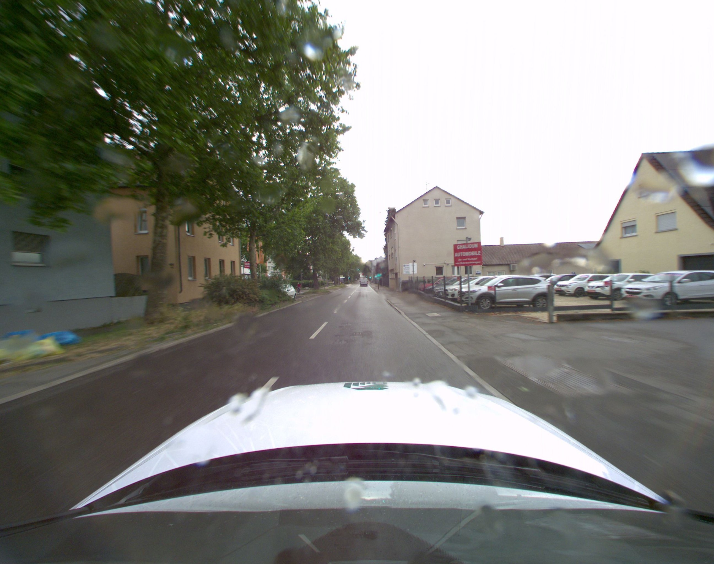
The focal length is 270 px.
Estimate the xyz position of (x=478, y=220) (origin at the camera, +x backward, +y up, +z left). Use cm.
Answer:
(-3294, 732, -1443)

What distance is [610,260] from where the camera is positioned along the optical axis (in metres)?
23.4

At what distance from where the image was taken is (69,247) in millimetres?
10683

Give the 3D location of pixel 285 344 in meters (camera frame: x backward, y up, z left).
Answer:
(-6.74, -1.59, 1.93)

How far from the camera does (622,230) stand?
22.0m

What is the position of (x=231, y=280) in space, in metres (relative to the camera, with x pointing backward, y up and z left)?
(-11.98, -0.01, 5.84)

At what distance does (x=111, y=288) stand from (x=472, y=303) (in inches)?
665

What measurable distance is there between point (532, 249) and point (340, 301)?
3133cm

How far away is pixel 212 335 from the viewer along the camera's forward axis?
824 cm

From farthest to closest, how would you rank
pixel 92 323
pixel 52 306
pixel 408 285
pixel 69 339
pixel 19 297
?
pixel 408 285, pixel 92 323, pixel 52 306, pixel 19 297, pixel 69 339

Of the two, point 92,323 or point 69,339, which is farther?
point 92,323

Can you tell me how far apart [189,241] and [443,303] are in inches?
664

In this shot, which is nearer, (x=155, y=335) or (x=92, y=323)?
(x=155, y=335)

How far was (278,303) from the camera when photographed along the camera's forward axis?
16.7m

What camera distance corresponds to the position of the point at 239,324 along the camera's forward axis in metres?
10.2

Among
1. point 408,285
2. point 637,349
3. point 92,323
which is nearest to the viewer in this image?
point 637,349

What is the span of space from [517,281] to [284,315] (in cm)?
1130

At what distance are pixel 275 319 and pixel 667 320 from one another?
1358cm

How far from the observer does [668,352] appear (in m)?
4.99

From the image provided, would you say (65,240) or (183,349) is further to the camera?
(65,240)

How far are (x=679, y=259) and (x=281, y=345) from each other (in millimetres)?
26310

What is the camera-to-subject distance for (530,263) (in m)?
34.3

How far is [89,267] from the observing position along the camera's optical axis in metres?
11.4
